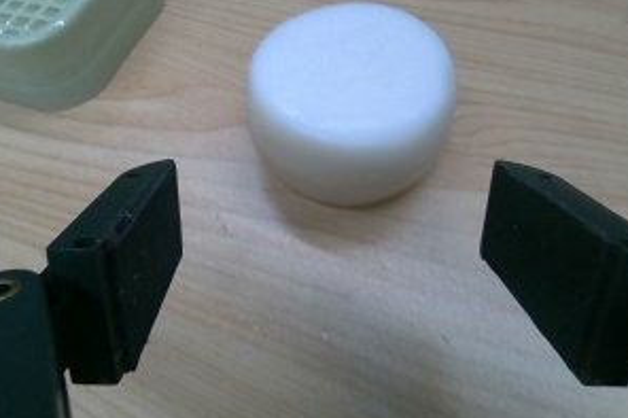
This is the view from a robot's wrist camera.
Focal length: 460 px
<question>Edge to edge, how wide is the white soap bar at pixel [353, 68]? Measure in centimeters. No need to be exact. Answer in JSON.</question>
<answer>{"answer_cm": 6}</answer>
<question>How far is the white soap bar at pixel [353, 68] from where the picture was taken? Measure in centimeters. No need to be exact. Answer in JSON.</question>
<answer>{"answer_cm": 14}</answer>
